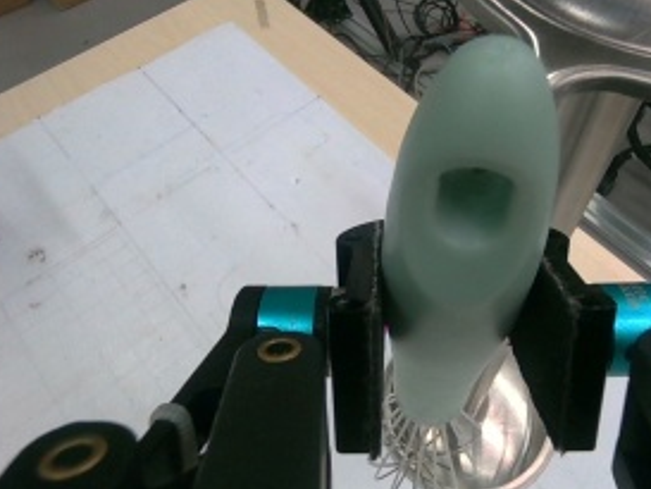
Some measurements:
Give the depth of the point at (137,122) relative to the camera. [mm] 627
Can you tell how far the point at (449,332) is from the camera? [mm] 89
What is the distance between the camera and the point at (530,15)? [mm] 155
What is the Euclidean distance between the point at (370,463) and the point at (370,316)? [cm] 37
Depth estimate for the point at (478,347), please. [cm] 9
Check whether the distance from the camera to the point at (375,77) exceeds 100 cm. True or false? false
